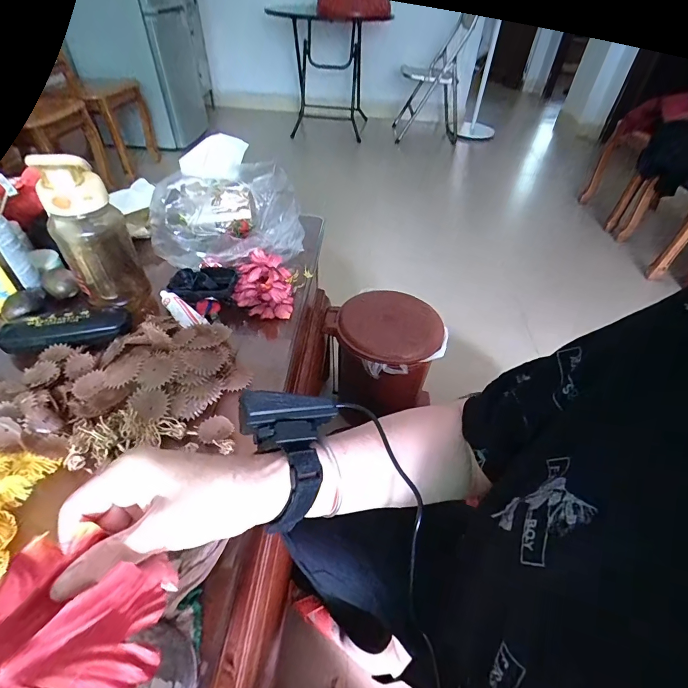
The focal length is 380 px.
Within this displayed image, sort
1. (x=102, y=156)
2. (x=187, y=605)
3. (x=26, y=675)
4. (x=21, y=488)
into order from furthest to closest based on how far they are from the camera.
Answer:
1. (x=102, y=156)
2. (x=21, y=488)
3. (x=187, y=605)
4. (x=26, y=675)

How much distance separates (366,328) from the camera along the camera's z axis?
0.89 metres

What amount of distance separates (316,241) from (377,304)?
0.22 meters

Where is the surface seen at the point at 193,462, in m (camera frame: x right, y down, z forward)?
(-0.096, 0.076, 0.240)

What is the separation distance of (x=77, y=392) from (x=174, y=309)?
6.95 inches

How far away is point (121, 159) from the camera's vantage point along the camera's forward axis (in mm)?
2135

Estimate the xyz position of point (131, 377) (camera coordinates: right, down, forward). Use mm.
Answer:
(-243, 38, 432)

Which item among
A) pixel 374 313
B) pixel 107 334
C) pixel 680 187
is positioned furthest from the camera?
pixel 680 187

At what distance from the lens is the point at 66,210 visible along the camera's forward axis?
0.46 m

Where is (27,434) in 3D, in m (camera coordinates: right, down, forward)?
(-0.333, 0.095, 0.398)

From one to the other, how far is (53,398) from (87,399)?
4.4 cm

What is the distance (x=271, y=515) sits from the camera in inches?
10.44

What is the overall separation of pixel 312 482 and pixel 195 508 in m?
0.08

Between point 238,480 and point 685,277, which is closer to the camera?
point 238,480

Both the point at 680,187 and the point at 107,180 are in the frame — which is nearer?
the point at 680,187

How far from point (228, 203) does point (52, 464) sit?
20.21 inches

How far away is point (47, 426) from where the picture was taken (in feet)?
1.35

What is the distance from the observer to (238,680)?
0.42m

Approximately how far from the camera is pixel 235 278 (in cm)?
57.9

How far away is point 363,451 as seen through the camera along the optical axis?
0.972ft

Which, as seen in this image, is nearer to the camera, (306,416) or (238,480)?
(238,480)

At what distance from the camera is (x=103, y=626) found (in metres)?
0.19

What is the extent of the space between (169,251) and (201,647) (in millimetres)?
538
